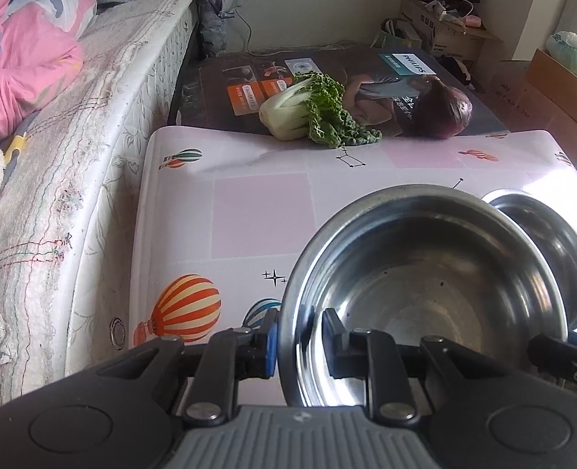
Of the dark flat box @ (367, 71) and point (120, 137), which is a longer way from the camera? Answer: the dark flat box @ (367, 71)
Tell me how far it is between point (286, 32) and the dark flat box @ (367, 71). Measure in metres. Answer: 1.140 m
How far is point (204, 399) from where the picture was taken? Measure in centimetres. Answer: 6.4 cm
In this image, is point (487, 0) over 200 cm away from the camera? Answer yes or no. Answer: no
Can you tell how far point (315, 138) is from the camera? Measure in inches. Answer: 16.5 in
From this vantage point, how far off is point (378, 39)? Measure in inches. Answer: 53.9 in
